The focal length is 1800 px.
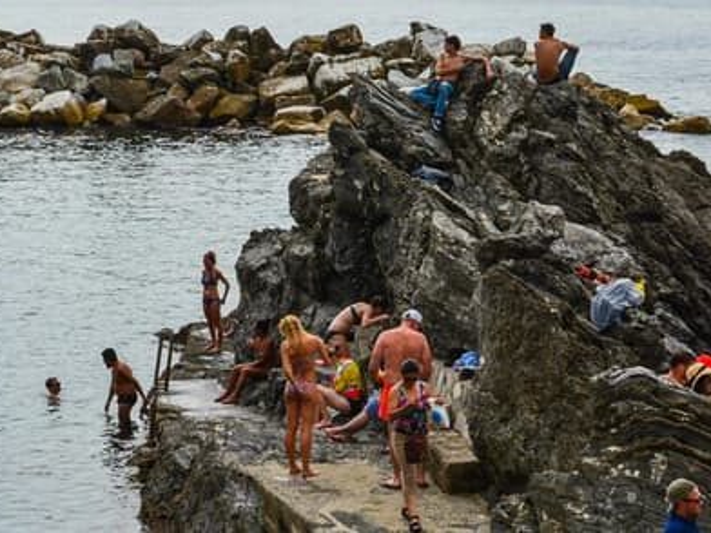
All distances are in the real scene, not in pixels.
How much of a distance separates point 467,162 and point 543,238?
8.69 metres

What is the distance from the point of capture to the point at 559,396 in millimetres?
20869

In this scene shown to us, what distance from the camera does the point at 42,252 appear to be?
2256 inches

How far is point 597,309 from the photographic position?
23278 millimetres

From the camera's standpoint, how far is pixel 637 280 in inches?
1093

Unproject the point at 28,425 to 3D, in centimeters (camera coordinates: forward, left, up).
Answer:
(3580, 650, -315)

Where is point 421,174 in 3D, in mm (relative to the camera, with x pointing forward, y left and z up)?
(31797, -1173, 1622)

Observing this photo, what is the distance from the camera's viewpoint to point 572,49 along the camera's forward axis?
3331cm

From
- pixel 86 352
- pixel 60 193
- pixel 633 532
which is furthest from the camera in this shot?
pixel 60 193

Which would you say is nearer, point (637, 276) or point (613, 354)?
point (613, 354)

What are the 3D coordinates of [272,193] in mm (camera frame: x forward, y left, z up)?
(68877, 3159, 2813)

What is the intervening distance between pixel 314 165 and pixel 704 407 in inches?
688

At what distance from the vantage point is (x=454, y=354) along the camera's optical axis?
25870 millimetres

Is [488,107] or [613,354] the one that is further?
[488,107]

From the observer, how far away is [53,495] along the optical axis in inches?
1221

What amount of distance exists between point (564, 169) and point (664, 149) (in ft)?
156

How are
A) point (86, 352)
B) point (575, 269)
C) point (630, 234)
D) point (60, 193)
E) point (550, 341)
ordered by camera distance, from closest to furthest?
point (550, 341)
point (575, 269)
point (630, 234)
point (86, 352)
point (60, 193)

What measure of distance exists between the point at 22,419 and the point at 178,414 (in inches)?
315

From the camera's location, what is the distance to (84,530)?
94.7 ft

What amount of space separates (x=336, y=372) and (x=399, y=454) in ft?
17.3

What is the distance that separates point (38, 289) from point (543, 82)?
21703 millimetres

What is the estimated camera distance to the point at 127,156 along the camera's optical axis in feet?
259

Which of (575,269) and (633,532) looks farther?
(575,269)
